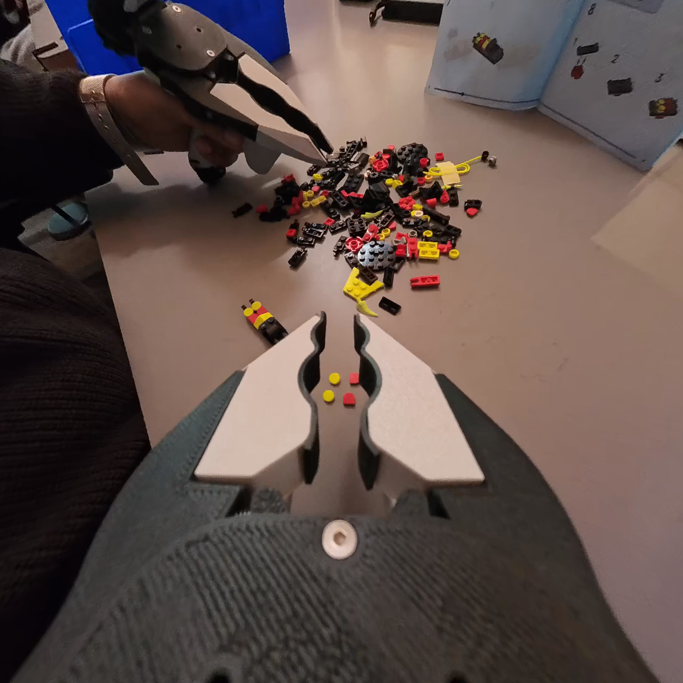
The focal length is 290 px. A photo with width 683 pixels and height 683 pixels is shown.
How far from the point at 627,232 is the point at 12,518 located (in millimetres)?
440

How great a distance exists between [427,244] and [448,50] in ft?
0.843

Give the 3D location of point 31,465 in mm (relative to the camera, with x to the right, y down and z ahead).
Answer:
(-169, 67, 156)

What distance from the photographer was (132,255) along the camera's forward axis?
296 mm

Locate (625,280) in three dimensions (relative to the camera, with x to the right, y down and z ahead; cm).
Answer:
(20.8, -4.4, 21.0)

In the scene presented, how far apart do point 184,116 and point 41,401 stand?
0.251 m

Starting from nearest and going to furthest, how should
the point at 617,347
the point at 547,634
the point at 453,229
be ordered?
1. the point at 547,634
2. the point at 617,347
3. the point at 453,229

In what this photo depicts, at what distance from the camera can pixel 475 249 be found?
242mm

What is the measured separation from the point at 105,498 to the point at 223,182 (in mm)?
320

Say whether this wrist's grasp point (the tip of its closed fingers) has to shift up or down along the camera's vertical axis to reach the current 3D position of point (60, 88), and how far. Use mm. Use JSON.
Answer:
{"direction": "up", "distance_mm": 207}

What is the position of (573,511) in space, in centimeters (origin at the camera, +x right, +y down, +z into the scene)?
(12.6, 9.2, 15.6)

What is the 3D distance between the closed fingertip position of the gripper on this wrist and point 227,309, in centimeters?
14.0

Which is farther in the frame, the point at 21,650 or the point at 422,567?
the point at 21,650

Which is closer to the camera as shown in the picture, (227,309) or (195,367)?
(195,367)

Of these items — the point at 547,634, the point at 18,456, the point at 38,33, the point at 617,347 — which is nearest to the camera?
the point at 547,634

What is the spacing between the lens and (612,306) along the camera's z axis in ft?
0.666

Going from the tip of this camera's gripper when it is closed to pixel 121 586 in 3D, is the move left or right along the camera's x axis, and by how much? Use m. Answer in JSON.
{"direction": "left", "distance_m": 0.036}

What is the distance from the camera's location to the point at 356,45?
436 millimetres

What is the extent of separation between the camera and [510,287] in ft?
0.725

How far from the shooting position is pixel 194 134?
0.891ft

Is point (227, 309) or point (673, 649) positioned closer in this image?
point (673, 649)

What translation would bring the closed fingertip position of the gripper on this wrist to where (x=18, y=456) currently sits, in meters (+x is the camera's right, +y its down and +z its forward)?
(-0.174, 0.076, 0.002)

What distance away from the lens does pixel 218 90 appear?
0.227 m

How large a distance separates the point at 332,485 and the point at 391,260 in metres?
0.179

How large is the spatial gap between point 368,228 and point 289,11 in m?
0.593

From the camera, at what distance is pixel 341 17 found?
0.489 metres

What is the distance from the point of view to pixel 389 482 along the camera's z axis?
72mm
